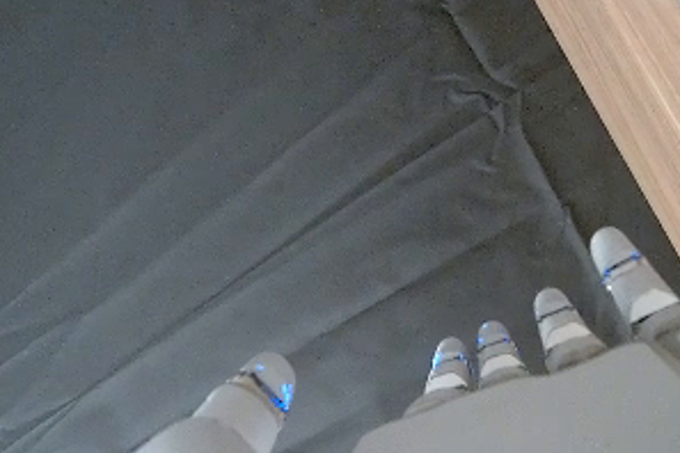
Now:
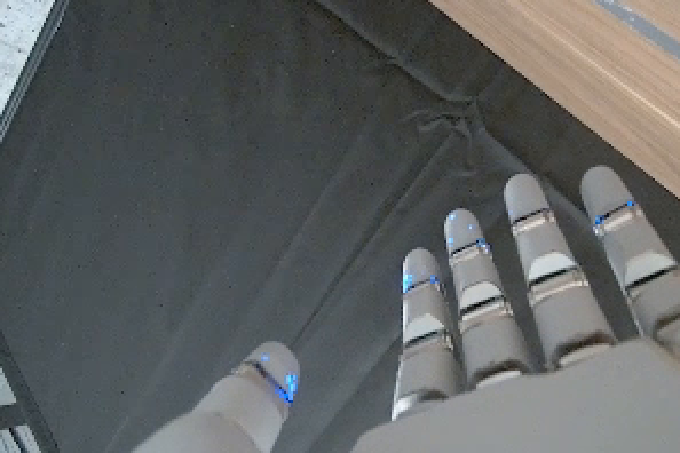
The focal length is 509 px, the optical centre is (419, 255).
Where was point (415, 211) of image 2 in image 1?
[417, 187]
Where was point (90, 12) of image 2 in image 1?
out of view
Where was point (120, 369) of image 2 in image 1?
[44, 224]
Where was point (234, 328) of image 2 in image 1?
[184, 231]
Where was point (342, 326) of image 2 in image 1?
[302, 276]
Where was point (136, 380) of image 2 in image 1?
[60, 243]
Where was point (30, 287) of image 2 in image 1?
out of view
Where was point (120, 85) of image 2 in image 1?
out of view
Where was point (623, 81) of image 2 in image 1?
out of view
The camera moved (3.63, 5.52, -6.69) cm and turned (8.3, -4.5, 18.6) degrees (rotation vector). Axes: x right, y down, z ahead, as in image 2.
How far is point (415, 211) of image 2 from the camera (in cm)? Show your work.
Same point in image 1: (417, 187)
Lens distortion: small
Corrected for the turn = (417, 187) rotated by (-8.3, 4.5, -18.6) degrees = (447, 258)
Shift in y = 258 − 211 = 47 px
Pixels from centre = 258 − 255 = 3 px
Depth = (focal length × move down − pixels from centre × move ahead) / shift = (509 × 5.52 − 3 × (-6.69)) / 47 = (2809.68 − (-20.07)) / 47 = 2829.75 / 47 = 60.2 cm
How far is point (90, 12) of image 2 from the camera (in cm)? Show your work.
Same point in image 1: out of view, so can't triangulate
Depth ≈ 89.2 cm
